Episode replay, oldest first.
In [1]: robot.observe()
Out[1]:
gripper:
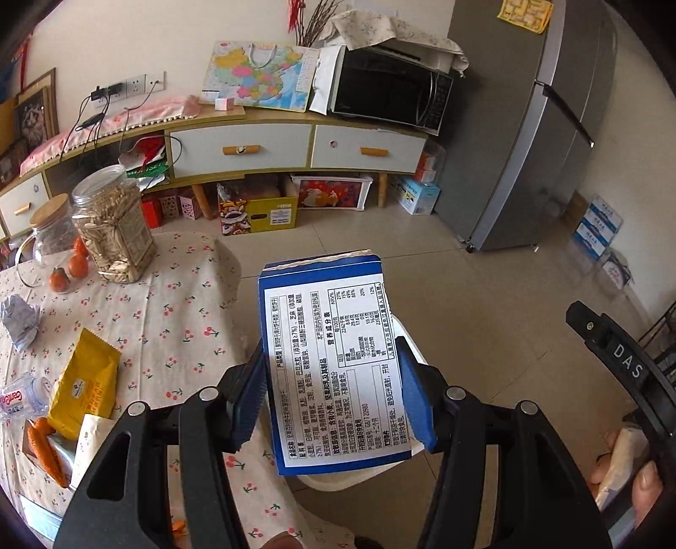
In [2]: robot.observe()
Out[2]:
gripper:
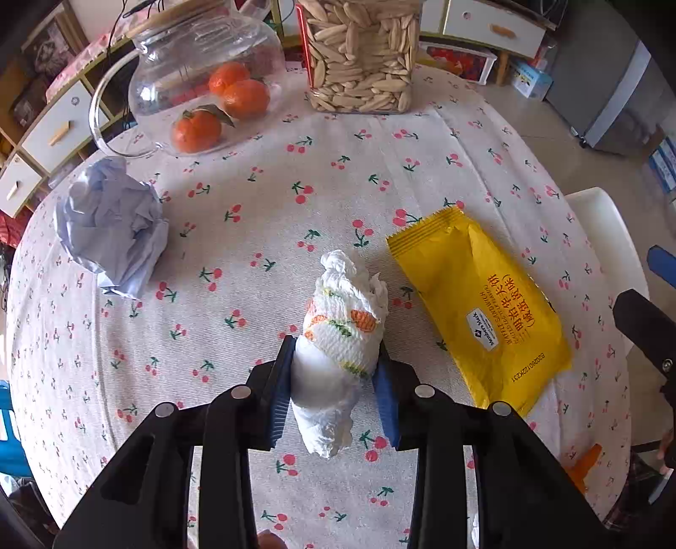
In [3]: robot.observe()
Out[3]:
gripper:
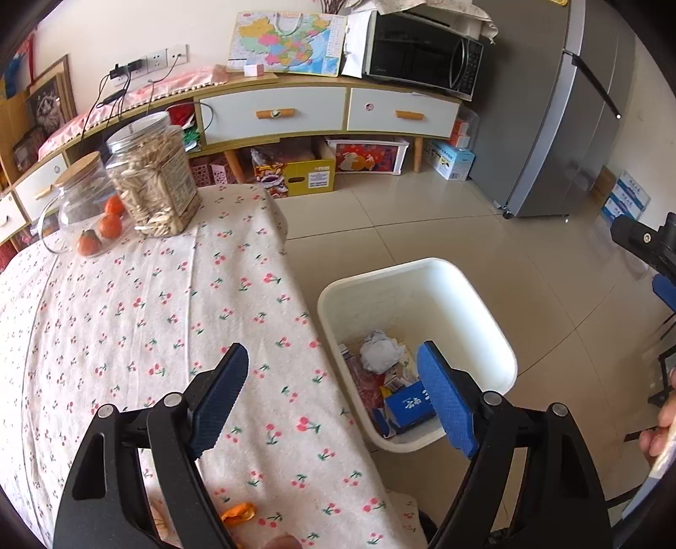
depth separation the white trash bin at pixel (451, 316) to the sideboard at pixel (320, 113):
36 cm
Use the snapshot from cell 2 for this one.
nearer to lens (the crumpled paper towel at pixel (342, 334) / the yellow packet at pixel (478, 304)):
the crumpled paper towel
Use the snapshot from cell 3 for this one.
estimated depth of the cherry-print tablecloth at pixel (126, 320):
21 cm
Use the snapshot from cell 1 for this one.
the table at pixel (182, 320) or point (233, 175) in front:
the table at pixel (182, 320)
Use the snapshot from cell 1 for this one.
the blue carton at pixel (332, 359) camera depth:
11 cm
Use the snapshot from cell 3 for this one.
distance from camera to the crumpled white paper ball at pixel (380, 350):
43 cm
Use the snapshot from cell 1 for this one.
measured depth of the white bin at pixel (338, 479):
23 cm
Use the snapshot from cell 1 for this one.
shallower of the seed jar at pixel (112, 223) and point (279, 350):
point (279, 350)
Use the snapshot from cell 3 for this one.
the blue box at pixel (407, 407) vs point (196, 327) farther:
the blue box at pixel (407, 407)
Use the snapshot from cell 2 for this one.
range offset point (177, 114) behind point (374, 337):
4 cm
